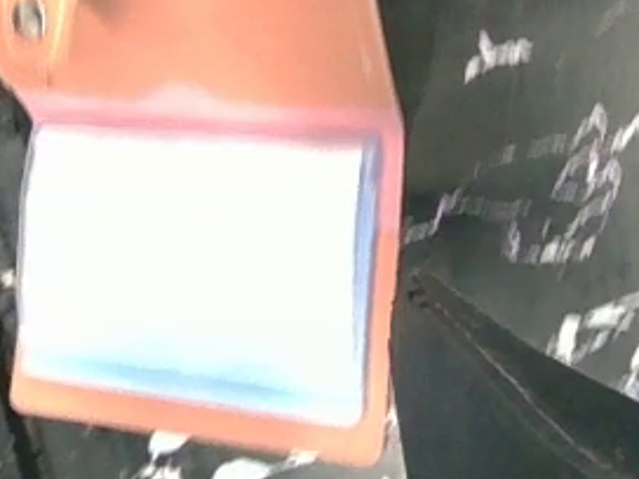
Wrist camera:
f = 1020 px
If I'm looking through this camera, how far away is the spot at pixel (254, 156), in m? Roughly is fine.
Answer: 0.26
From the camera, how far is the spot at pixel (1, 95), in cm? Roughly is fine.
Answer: 30
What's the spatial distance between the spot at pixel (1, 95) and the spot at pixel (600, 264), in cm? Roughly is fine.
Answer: 17
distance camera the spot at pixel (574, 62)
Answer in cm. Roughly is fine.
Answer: 25
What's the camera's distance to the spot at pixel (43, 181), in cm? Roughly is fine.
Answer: 27
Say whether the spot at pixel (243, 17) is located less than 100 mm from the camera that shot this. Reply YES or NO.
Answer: NO
